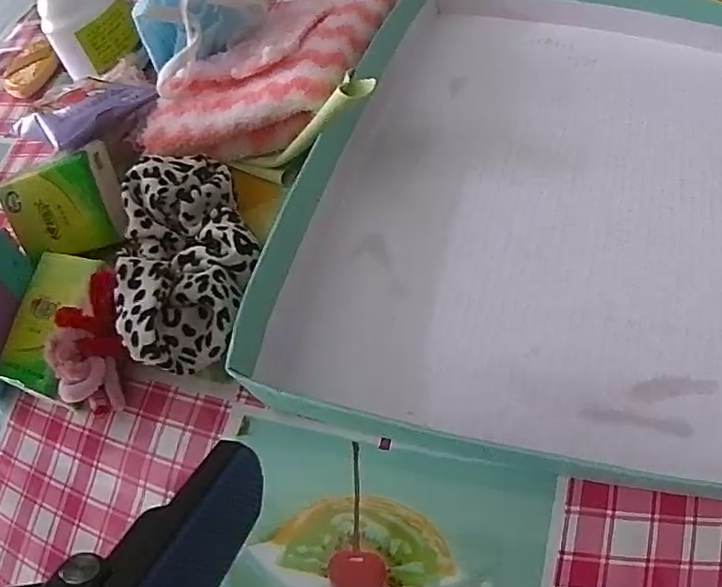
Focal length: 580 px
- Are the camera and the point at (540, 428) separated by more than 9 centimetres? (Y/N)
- Y
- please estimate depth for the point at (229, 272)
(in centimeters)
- 20.7 centimetres
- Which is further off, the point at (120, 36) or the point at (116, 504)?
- The point at (120, 36)
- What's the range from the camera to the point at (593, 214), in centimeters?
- 20.8 centimetres
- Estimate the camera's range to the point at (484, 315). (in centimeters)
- 19.9 centimetres
